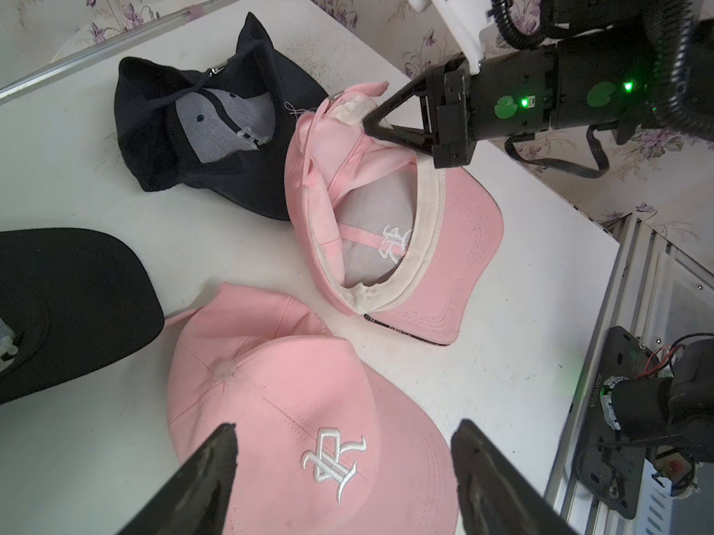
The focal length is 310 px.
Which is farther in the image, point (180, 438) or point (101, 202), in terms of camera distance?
point (101, 202)

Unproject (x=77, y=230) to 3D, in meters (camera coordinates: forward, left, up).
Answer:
(0.289, 0.268, 0.034)

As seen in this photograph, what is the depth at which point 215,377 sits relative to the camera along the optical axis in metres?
0.21

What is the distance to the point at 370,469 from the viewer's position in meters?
0.25

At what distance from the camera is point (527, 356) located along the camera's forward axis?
1.266ft

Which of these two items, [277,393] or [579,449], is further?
[579,449]

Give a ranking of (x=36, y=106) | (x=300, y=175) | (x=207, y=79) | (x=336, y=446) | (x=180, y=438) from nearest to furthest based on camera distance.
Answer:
(x=180, y=438)
(x=336, y=446)
(x=300, y=175)
(x=207, y=79)
(x=36, y=106)

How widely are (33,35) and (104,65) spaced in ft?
0.24

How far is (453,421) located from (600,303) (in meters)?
0.29

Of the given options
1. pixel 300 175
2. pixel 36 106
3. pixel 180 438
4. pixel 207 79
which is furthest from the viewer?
pixel 36 106

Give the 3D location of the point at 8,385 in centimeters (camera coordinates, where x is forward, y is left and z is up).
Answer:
(18.4, 21.3, -6.7)

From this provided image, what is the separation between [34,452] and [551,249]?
23.75 inches

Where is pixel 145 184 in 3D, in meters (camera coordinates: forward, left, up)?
(0.304, 0.213, 0.078)

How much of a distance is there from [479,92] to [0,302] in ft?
1.36

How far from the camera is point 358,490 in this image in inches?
9.51

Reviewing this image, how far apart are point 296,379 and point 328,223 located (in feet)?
0.43

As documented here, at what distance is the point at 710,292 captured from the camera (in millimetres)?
510

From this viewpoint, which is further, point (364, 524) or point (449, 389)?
point (449, 389)

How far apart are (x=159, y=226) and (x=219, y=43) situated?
0.29 m

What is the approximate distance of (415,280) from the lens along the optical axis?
0.990ft

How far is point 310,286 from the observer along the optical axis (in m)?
0.35

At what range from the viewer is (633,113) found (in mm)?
201

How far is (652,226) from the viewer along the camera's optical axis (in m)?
0.54
